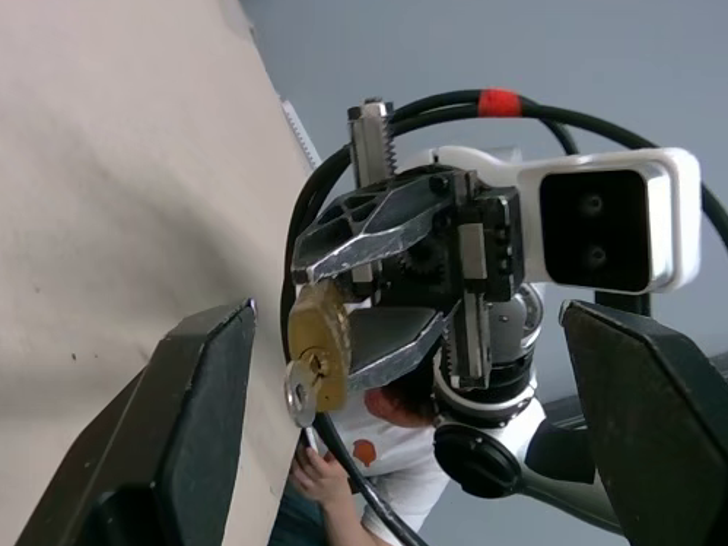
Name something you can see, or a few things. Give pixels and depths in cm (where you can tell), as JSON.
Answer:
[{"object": "padlock", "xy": [321, 343], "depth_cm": 12.2}, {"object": "person", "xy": [358, 435]}]

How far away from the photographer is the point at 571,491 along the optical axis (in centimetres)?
34.4

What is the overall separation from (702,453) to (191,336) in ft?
0.220

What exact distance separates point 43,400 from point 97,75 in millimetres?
158

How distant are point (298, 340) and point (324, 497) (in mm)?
857

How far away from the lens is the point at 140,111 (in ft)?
0.923

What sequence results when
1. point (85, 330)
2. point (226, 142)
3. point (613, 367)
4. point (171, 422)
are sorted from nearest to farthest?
point (171, 422), point (613, 367), point (85, 330), point (226, 142)

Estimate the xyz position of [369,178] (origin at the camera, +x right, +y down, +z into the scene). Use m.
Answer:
(0.002, -0.031, 0.189)

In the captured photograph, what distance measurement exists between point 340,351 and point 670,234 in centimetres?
11.4

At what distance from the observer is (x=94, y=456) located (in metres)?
0.064

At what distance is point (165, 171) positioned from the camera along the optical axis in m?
0.285

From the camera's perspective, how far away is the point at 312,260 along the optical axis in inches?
5.08

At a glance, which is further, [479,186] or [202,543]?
[479,186]

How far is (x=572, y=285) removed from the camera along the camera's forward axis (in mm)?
193

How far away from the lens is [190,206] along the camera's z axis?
30.0cm

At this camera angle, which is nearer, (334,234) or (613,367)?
(613,367)

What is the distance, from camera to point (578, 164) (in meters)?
0.185

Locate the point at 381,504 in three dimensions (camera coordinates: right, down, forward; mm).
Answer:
(10, 134, 329)
